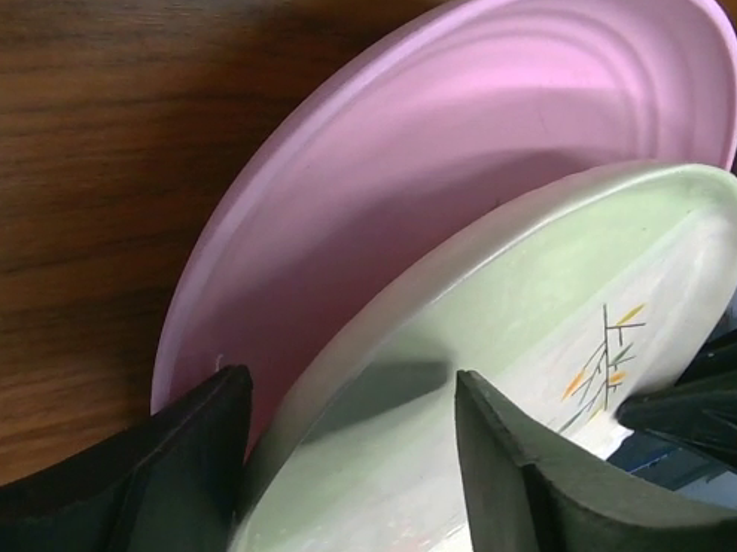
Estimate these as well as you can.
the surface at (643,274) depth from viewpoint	0.184 m
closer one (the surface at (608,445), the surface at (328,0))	The surface at (328,0)
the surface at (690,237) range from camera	0.183 m
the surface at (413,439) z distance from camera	0.167 m
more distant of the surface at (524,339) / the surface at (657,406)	The surface at (657,406)
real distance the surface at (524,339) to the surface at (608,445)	0.135 m
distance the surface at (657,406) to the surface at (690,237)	0.095 m
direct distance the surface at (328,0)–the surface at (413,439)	0.122 m
